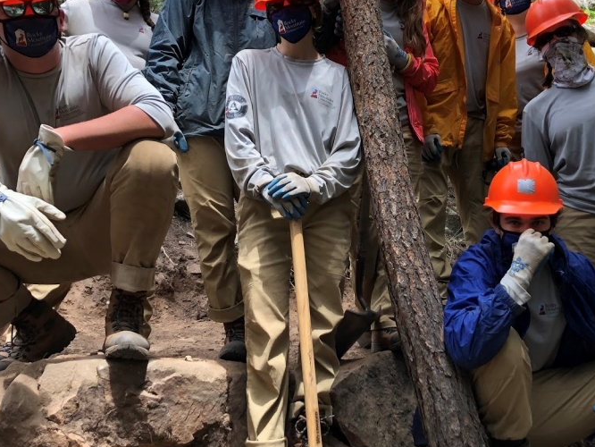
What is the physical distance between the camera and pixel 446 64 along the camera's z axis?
4271mm

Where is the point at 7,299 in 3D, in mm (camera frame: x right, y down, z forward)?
(-1400, 368, 3510)

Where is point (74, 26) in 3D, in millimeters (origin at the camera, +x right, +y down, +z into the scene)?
(-1270, -1125, 4068)

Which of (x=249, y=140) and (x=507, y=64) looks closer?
(x=249, y=140)

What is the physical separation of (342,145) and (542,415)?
162 cm

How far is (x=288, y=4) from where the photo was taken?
141 inches

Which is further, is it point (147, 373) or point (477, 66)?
point (477, 66)

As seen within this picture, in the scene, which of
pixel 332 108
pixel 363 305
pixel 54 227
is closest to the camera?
pixel 54 227

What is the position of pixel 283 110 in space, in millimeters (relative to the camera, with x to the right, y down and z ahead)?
(-69, -567, 3548)

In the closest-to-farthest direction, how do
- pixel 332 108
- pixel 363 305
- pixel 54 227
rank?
pixel 54 227 → pixel 332 108 → pixel 363 305

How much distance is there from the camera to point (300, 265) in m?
3.24

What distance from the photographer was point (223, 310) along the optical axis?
370 centimetres

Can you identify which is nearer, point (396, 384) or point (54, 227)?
point (54, 227)

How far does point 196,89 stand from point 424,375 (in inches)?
72.7

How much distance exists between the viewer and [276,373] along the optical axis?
10.7ft

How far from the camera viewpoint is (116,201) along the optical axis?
10.9 ft

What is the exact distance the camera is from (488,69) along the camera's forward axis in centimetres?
432

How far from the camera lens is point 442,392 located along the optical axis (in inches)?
125

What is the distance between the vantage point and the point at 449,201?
7.36m

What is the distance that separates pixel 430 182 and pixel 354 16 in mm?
1093

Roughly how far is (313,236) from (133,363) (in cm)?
104

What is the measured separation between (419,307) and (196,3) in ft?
6.68

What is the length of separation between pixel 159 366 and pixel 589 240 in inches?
92.8
